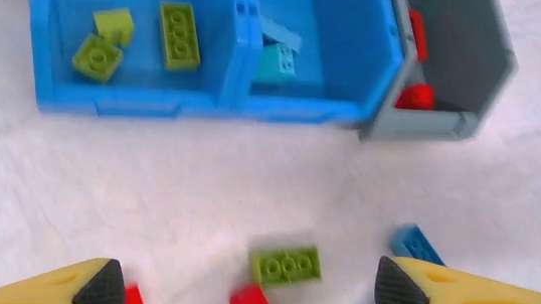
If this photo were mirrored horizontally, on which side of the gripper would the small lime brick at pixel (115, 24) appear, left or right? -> right
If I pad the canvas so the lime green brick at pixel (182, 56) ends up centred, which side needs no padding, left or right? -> right
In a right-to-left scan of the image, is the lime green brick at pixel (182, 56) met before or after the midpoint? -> after
